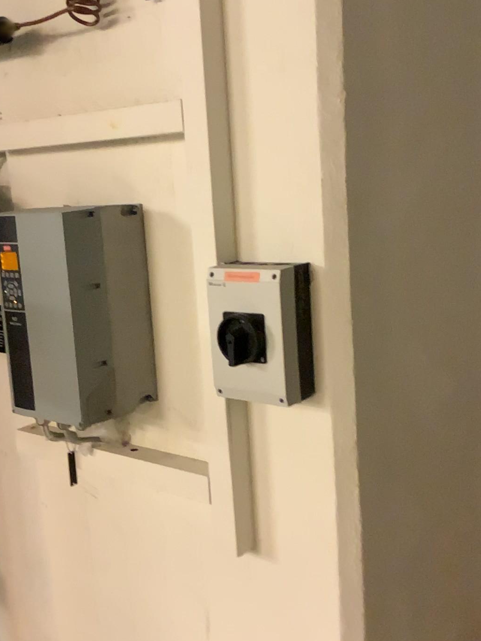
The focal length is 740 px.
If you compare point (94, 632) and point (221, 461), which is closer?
point (221, 461)

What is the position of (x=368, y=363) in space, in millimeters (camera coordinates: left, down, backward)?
(-229, 76, -1336)

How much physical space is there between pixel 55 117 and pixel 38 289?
0.41 m

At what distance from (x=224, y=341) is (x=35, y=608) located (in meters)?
1.23

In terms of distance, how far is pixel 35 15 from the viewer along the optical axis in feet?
5.23

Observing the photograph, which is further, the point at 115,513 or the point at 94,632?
the point at 94,632

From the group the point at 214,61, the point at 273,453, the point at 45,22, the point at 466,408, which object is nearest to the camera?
the point at 214,61

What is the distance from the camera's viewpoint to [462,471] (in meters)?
1.72

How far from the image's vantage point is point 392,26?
1.33 metres

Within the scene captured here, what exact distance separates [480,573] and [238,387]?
968 mm

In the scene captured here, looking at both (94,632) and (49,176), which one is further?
(94,632)

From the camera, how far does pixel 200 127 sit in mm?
1287

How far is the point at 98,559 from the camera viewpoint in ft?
5.92

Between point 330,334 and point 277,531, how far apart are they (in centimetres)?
42

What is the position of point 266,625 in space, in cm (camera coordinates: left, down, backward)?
(-5, 61, -150)

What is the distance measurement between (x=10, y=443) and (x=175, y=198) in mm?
990

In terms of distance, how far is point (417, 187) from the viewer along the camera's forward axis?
4.74ft

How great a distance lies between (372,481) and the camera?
54.2 inches

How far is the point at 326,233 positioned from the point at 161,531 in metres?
0.79

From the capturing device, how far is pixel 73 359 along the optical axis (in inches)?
56.4

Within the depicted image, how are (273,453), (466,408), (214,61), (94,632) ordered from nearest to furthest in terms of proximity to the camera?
1. (214,61)
2. (273,453)
3. (466,408)
4. (94,632)

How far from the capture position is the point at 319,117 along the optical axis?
121 centimetres

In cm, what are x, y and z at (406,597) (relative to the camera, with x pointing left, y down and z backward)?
(-34, 56, -153)
